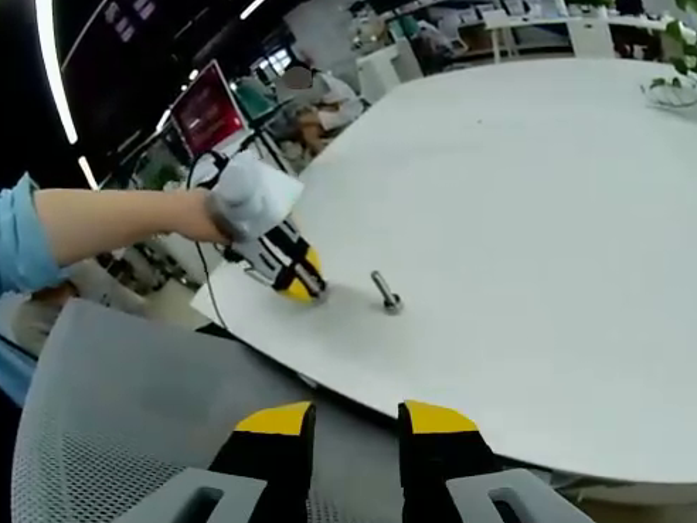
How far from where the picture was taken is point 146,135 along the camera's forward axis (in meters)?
3.905

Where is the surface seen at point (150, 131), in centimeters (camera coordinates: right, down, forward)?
(-331.3, -224.1, 390.1)

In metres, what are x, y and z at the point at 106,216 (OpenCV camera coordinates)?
(-0.248, -0.050, 0.232)

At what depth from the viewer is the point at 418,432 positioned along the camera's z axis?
84 mm

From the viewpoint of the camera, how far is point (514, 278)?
0.282 m

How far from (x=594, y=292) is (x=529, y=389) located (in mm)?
119

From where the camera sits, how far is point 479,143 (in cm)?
50.1

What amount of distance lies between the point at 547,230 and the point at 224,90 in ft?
2.650

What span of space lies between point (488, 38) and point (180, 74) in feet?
15.576

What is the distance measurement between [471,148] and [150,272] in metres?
3.753

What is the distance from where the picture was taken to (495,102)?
60.8 centimetres

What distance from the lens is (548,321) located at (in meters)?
0.230

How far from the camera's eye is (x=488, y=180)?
415mm

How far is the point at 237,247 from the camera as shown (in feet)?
0.996

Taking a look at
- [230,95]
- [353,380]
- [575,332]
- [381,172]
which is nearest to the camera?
[575,332]

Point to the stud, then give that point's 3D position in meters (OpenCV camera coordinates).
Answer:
[387, 292], at (0.042, 0.033, 0.319)

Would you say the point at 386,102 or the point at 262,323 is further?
the point at 386,102

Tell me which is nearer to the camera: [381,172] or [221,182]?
[221,182]

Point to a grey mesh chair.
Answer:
(138, 414)
